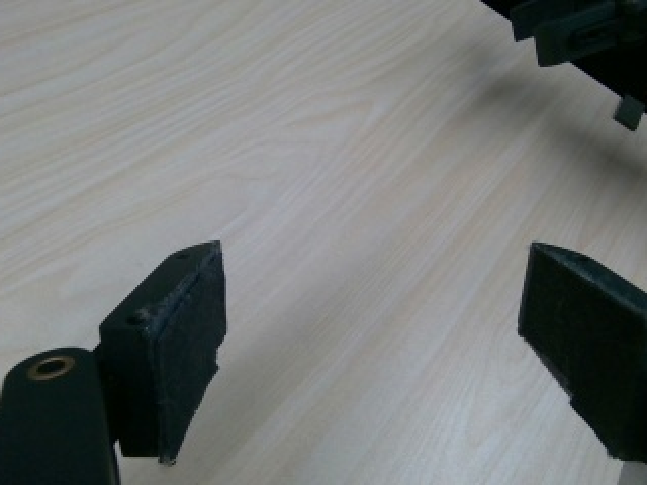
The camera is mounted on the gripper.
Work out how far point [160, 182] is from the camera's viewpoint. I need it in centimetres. 23.5 centimetres
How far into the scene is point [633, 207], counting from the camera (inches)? 12.4 inches
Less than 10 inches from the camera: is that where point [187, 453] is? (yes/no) yes
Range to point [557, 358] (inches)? 3.4 inches
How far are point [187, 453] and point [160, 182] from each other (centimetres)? 13.4 centimetres
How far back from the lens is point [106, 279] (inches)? 8.0 inches
